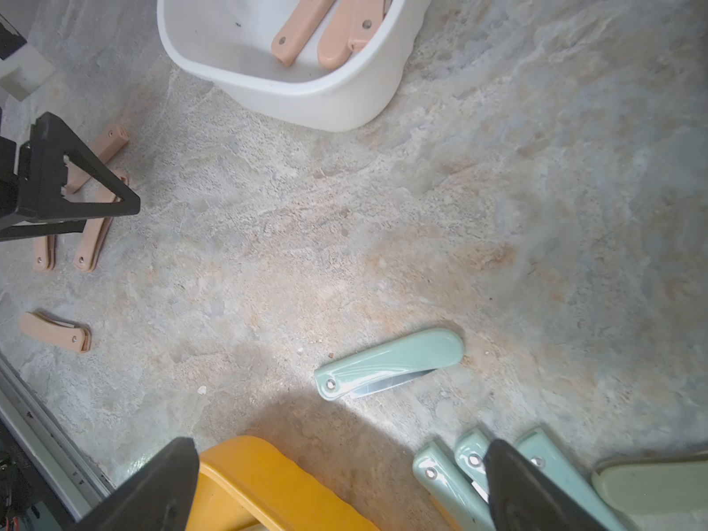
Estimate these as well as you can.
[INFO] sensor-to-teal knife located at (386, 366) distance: 19.3 centimeters
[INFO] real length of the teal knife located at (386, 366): 10.0 centimeters
